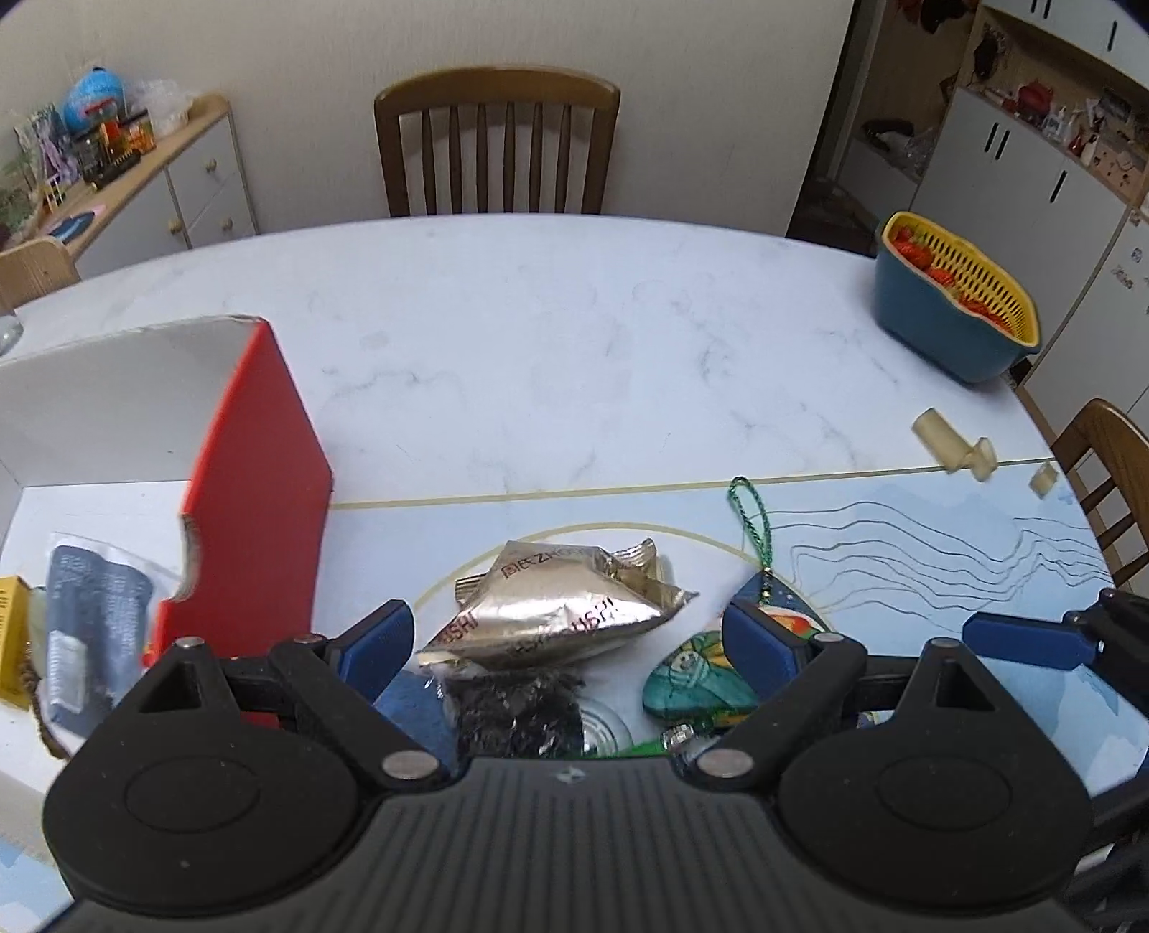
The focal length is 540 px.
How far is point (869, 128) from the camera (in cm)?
204.0
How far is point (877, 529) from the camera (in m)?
0.281
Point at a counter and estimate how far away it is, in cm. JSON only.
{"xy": [546, 338], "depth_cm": 35.0}
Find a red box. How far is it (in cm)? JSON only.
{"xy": [253, 495], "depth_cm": 17.7}
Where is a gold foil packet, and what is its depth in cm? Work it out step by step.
Pixel: (556, 611)
Edges: (460, 605), (684, 606)
Span in pixels = √((684 − 460)² + (606 − 605)²) = 224 px
Actual span ≈ 8.2 cm
Distance from the camera = focal length × actual span ÷ span in pixels = 540 × 8.2 ÷ 224 = 19.8 cm
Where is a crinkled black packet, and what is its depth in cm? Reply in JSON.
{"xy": [516, 710], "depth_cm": 17.4}
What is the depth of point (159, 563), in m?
0.229
